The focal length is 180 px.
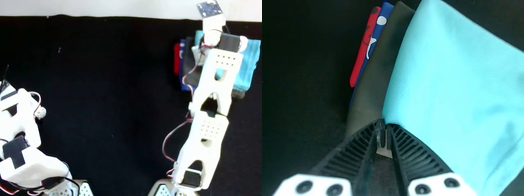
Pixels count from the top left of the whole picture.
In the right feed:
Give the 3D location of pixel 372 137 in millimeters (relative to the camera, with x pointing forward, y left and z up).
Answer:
(113, 16, -24)

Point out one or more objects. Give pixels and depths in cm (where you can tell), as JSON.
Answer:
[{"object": "dark grey shirt", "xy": [374, 85], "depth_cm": 19.7}, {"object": "blue shirt", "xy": [381, 21], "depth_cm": 21.1}, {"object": "turquoise shirt", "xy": [450, 93]}, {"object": "red shirt", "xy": [365, 49], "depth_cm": 22.1}]

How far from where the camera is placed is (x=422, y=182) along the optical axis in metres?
0.078

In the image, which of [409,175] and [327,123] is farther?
[327,123]

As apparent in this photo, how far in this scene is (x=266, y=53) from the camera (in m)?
0.226

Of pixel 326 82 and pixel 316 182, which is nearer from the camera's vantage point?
pixel 316 182

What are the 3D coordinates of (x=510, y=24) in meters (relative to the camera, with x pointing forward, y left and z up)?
(0.292, -0.175, 0.116)

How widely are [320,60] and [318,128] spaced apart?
8.7 cm

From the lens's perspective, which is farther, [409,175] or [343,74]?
[343,74]

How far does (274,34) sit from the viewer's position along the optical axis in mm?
227

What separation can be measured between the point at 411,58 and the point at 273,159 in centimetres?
20.9

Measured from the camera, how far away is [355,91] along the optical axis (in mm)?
197

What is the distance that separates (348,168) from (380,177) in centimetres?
17.7

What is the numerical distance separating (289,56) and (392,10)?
139mm

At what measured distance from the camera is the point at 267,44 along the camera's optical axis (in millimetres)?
226

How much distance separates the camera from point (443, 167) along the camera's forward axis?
0.089m

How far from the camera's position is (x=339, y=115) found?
9.48 inches

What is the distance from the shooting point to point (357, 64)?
8.93 inches
